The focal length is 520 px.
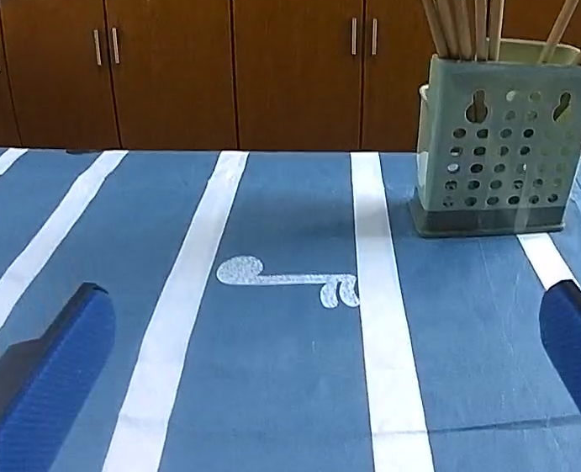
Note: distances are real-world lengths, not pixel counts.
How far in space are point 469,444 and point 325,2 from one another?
53.45 inches

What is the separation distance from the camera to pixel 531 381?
0.893 feet

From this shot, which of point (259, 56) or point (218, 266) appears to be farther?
point (259, 56)

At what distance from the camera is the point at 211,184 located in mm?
482

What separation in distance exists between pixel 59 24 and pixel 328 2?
831 millimetres

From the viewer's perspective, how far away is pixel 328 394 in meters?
0.28

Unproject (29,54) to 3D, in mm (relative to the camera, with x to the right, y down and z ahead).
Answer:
(-851, -542, 1429)

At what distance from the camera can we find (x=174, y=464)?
24.0 centimetres

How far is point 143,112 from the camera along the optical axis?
1.55 metres

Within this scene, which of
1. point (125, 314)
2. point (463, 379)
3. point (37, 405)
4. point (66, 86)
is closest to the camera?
point (37, 405)

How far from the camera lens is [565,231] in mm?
396

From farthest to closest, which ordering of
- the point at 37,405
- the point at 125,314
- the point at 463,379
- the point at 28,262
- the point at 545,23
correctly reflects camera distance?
the point at 545,23, the point at 28,262, the point at 125,314, the point at 463,379, the point at 37,405

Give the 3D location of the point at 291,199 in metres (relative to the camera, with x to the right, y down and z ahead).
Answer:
(0.001, -0.032, 0.457)

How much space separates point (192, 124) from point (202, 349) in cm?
135.1

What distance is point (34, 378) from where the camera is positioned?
0.08 metres

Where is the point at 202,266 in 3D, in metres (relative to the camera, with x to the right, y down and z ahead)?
(-0.065, 0.023, 0.380)

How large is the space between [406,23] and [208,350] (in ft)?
4.39

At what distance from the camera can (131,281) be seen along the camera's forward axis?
14.28 inches

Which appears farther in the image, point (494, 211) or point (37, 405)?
point (494, 211)

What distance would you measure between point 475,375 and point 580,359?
20.3cm

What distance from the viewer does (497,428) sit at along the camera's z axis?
0.25 m

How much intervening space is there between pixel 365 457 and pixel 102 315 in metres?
0.18

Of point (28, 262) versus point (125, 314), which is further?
point (28, 262)
